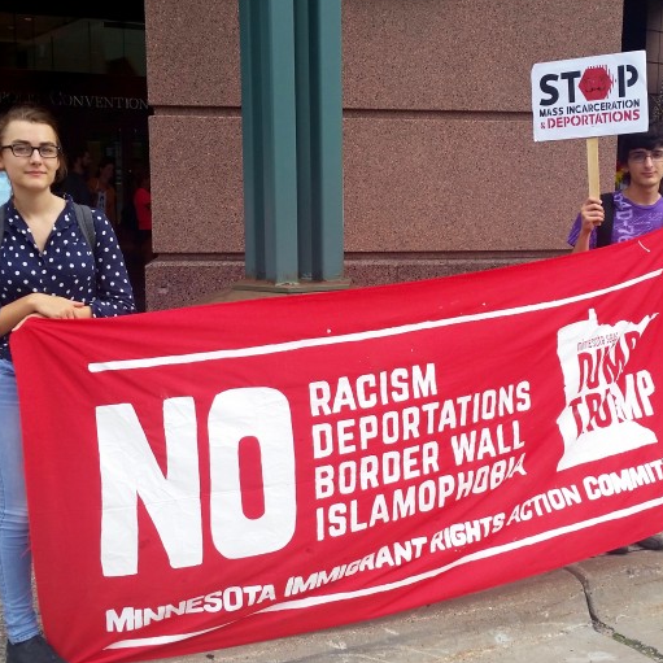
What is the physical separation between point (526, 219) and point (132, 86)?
9.21m

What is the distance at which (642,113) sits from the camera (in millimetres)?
4470

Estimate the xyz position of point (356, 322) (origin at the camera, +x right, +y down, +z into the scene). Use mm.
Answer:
(88, -32, 3698)

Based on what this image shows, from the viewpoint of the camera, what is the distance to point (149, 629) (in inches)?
135

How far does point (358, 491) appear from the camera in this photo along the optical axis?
370 centimetres

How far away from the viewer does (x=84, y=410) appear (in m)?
3.31

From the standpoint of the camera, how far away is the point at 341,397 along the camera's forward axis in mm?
3669

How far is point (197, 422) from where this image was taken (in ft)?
11.4

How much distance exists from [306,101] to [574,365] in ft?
5.89

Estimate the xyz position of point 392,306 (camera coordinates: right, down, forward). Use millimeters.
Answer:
(221, -89, 3763)

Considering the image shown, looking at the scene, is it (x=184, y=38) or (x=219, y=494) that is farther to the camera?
(x=184, y=38)

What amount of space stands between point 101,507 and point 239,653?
2.39ft

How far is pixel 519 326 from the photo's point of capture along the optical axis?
4019mm

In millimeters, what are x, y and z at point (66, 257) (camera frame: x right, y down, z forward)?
(-856, -239, 3369)

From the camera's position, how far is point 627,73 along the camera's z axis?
4.51m

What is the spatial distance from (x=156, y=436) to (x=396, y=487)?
91cm

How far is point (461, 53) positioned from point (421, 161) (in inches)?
29.2

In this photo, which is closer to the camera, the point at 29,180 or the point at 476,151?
the point at 29,180

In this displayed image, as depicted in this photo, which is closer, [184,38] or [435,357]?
[435,357]

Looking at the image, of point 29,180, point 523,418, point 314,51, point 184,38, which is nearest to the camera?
point 29,180

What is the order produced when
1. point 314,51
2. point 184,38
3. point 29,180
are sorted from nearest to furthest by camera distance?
point 29,180 < point 314,51 < point 184,38

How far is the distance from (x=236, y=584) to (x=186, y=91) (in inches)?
143

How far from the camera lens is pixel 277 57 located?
15.5 feet
